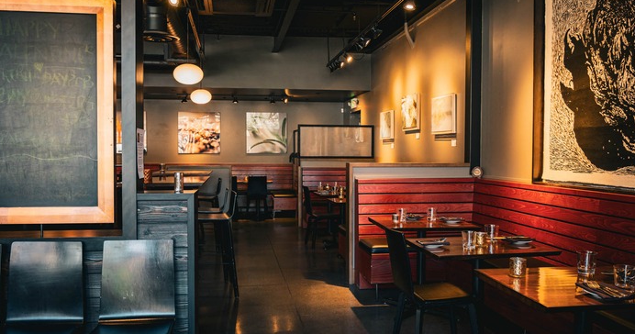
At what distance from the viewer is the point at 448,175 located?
5.35 metres

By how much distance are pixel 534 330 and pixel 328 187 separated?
4903 mm

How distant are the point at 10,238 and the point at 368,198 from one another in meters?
3.33

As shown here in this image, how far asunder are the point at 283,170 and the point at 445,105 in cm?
600

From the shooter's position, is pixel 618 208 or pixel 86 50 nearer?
pixel 86 50

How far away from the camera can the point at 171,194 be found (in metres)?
2.80

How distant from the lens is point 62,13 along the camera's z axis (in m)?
2.72

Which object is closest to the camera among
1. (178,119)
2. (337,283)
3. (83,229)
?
(83,229)

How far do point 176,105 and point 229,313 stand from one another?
873 centimetres

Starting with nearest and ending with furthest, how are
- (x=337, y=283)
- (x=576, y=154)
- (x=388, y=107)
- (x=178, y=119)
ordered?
(x=576, y=154), (x=337, y=283), (x=388, y=107), (x=178, y=119)

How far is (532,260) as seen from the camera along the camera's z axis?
417 cm

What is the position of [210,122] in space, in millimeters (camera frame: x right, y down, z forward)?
(-2743, -1142, 12010)

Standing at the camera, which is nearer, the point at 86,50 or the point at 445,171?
the point at 86,50

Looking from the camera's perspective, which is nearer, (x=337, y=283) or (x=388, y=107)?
(x=337, y=283)

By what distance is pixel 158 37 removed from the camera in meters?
5.73

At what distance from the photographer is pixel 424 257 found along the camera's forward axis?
13.0 ft

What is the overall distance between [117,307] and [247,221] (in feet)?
23.8

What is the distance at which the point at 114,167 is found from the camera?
2.79m

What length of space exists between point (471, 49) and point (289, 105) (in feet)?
24.0

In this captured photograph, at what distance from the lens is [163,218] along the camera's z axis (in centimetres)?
283

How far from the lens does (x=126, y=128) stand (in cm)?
273

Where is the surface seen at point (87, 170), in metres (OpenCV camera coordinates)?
(-1.37, 0.02, 2.78)

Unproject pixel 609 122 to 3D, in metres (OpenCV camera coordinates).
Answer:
(2.20, -0.34, 3.59)
